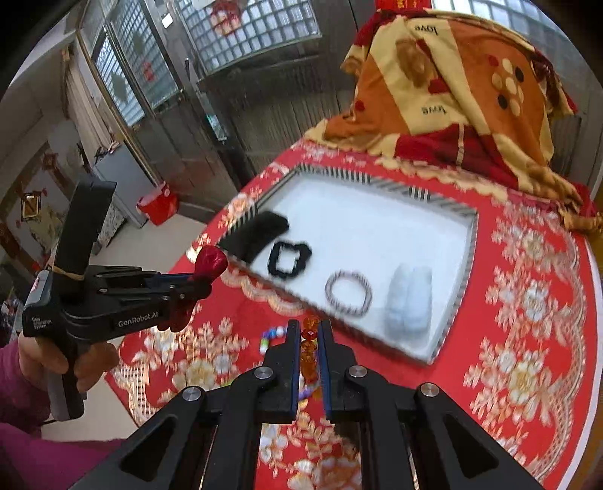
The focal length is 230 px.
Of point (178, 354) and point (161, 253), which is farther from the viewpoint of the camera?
point (161, 253)

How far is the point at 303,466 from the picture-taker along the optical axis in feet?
0.570

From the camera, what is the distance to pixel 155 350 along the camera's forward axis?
0.977 ft

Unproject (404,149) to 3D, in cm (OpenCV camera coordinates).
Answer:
(20.5, -24.1, 39.8)

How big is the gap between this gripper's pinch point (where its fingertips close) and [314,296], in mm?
157

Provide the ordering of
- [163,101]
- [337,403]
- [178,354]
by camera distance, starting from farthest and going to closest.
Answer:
[163,101], [178,354], [337,403]

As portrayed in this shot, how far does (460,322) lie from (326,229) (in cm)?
22.8

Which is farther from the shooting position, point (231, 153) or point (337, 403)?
point (231, 153)

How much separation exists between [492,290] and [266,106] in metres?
1.008

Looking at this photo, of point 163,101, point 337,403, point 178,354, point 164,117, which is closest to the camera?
point 337,403

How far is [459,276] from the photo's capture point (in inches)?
9.32

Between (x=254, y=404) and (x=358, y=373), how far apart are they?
3.6 centimetres

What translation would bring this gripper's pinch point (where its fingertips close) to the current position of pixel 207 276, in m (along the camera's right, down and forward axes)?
(-0.097, -0.027, 0.089)

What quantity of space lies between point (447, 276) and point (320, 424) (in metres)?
0.228

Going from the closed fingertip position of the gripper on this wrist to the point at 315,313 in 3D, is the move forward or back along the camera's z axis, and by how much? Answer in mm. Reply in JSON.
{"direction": "forward", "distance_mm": 142}

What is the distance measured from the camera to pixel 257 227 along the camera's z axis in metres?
0.340

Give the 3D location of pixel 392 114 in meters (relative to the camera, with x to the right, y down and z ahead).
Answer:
(0.203, -0.349, 0.418)

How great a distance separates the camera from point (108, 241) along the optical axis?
234.2cm

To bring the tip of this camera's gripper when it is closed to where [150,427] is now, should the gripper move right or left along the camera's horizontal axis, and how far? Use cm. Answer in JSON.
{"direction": "left", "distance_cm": 4.4}

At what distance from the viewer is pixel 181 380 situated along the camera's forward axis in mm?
260

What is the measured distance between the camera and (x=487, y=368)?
17.8 centimetres

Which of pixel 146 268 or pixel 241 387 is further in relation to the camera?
pixel 146 268

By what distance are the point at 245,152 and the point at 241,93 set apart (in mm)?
373

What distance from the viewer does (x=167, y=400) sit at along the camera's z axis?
245 millimetres

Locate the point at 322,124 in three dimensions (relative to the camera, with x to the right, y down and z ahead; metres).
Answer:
(0.051, -0.392, 0.552)

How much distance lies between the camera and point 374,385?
6.6 centimetres

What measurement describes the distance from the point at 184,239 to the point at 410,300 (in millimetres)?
2007
